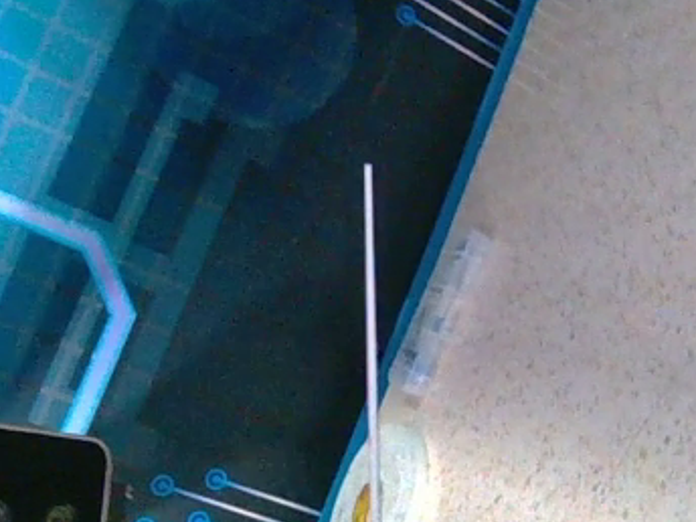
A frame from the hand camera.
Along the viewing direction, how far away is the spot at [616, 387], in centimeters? 38 cm.
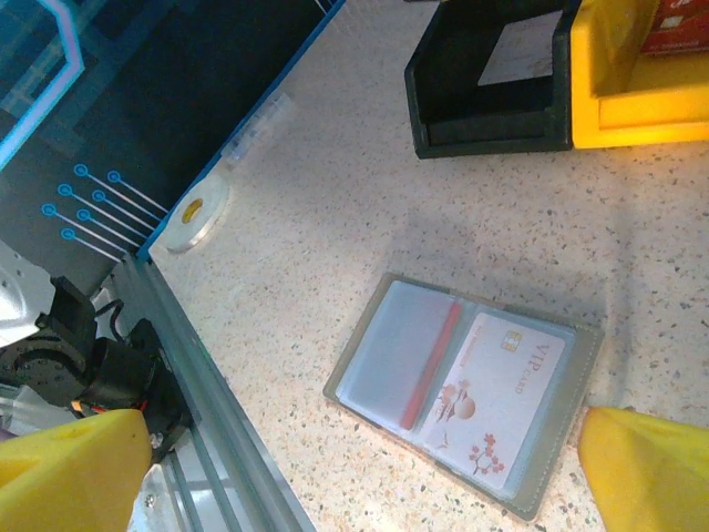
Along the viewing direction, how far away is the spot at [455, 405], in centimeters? 25 cm.
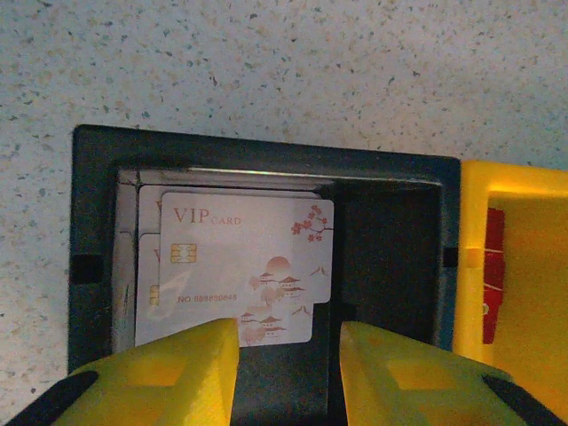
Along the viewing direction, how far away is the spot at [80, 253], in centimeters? 8 cm.
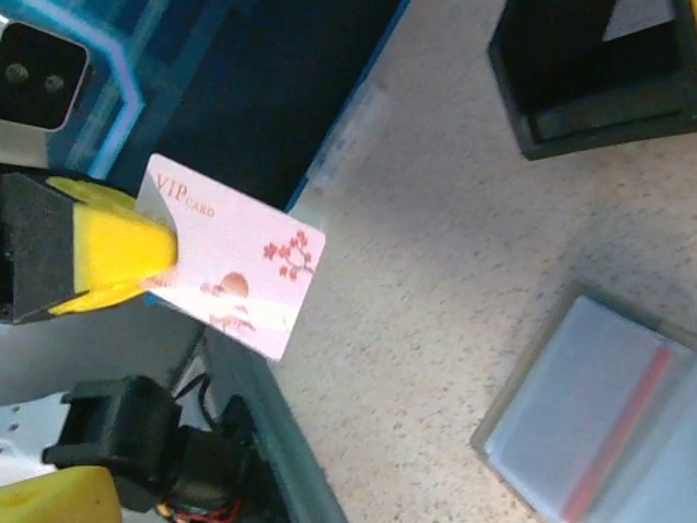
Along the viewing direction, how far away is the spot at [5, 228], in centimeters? 25 cm.
